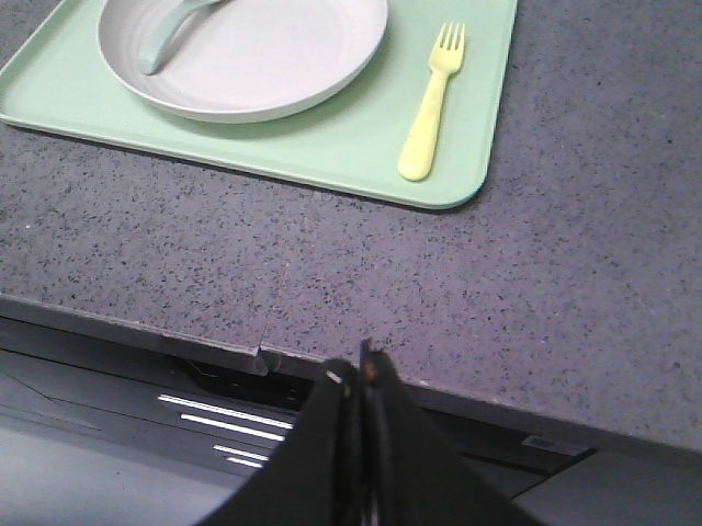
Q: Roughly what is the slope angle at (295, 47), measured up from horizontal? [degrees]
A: 1°
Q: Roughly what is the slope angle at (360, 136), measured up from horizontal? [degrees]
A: 1°
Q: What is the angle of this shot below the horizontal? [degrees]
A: 60°
